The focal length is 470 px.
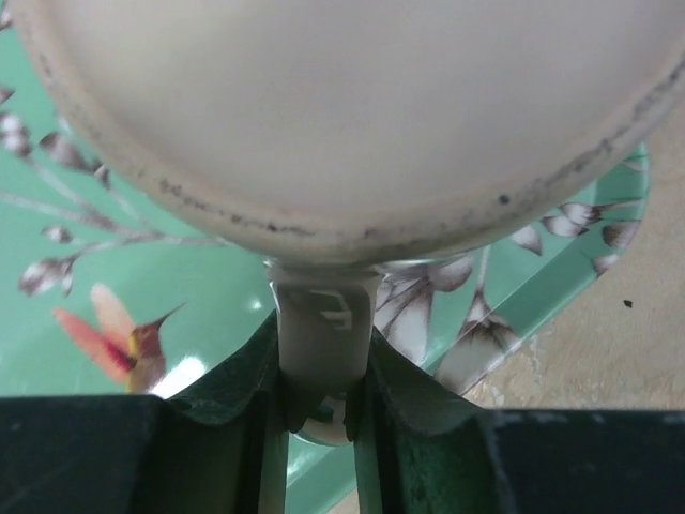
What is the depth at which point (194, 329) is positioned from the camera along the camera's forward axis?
18.5 centimetres

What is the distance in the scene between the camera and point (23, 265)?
0.594 feet

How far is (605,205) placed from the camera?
0.19 metres

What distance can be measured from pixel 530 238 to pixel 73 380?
19.5 cm

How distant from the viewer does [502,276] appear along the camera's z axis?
19.1cm

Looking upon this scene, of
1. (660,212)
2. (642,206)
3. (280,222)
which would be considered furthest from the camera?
(660,212)

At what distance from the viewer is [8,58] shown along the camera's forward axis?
0.586ft

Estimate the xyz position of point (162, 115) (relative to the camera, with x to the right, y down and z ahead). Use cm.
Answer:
(-2.8, -2.2, 7.0)

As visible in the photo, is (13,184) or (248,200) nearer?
(248,200)

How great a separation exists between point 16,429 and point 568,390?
8.18 inches

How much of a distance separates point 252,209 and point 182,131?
16 millimetres

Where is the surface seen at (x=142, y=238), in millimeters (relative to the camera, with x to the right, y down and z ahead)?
(-80, -7, 183)

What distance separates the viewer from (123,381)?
184 millimetres

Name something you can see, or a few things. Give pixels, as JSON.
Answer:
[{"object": "cream mug", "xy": [354, 108]}]

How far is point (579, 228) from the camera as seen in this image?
19.1 cm

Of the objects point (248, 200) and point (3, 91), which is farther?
point (3, 91)

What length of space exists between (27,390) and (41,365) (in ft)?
0.04

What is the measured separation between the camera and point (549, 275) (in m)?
0.19
